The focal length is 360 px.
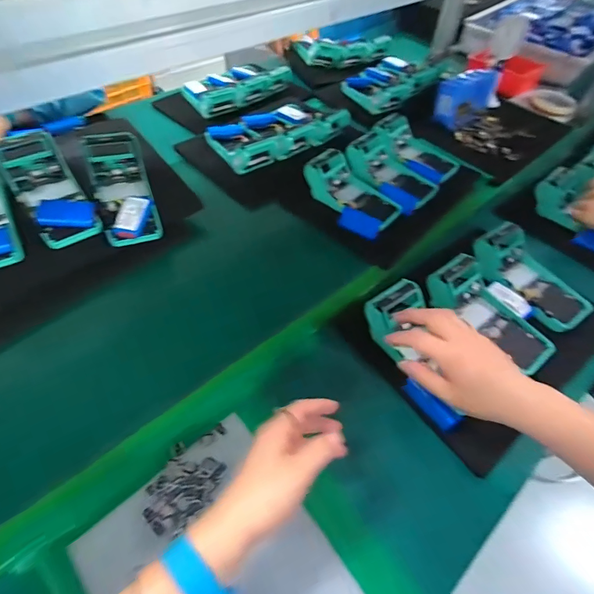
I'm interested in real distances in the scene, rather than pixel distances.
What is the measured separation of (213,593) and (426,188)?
26.03 inches

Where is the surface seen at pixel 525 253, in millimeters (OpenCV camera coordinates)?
(366, -71, 579)

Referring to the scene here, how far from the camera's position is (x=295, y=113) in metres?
0.771

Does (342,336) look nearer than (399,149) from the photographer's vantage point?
Yes

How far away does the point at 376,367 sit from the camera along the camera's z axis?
49.5 centimetres

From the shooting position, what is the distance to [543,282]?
0.570 m

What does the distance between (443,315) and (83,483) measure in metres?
0.432

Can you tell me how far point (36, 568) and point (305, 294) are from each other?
1.594 feet

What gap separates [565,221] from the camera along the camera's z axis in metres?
0.652

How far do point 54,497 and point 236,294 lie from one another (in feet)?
1.268

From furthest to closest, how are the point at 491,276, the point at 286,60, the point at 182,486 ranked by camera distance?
the point at 286,60 → the point at 491,276 → the point at 182,486

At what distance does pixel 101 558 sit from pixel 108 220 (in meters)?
0.419

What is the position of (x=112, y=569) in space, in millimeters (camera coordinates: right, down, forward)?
(-174, 256, 341)

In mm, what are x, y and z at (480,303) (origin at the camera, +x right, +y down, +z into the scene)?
(271, 9, 534)

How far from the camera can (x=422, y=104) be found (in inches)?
37.06

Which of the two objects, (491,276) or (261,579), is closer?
(261,579)

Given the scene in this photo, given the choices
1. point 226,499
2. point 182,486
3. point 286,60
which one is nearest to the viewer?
point 226,499

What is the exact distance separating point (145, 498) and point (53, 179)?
1.552ft

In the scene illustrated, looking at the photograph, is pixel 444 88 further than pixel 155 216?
Yes

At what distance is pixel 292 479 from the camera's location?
0.950ft

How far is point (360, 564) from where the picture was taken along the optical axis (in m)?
0.357

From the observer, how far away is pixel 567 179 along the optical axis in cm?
67.3

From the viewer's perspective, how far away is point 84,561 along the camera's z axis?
1.129 ft
